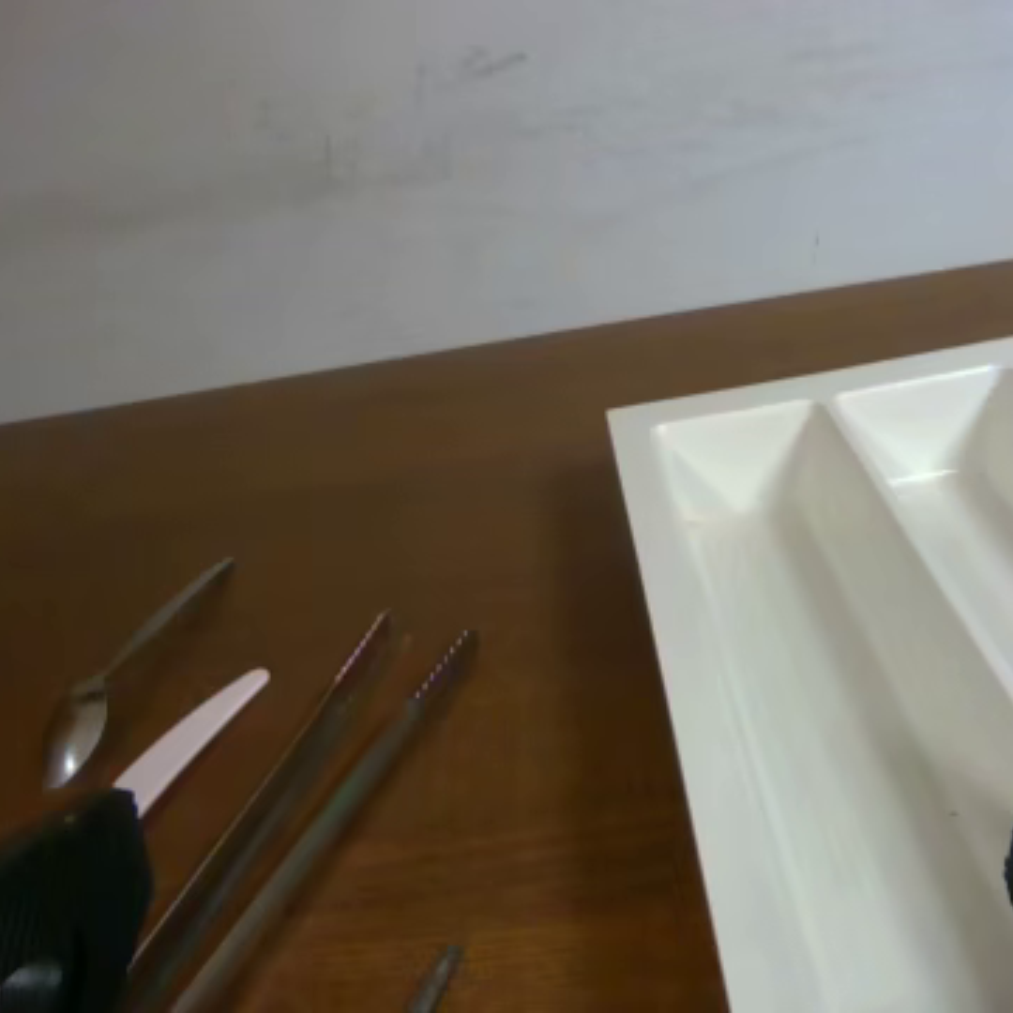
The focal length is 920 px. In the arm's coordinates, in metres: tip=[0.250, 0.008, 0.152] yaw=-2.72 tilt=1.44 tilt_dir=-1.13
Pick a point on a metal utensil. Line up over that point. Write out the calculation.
Metal utensil: pixel (80, 721)
Going straight down, the gripper lands: below the picture
Offset right in the picture ≈ -0.226 m
Offset up in the picture ≈ 0.191 m
Picture right, in the arm's axes = (cos(yaw), sin(yaw)) = (cos(-2.72), sin(-2.72)) = (-0.912, -0.409)
Picture up, in the arm's axes = (-sin(yaw), cos(yaw)) = (0.409, -0.912)
Move = offset right × picture right + offset up × picture up = -0.226 × (-0.912, -0.409) + 0.191 × (0.409, -0.912) = (0.284, -0.082) m
New position = tip + move = (0.250, 0.008) + (0.284, -0.082) = (0.534, -0.074) m
Length of the move = √(0.284² + (-0.082)²) = 0.296 m
Lined up to begin with (within 0.02 m)? 0.296 ≥ 0.02, so no
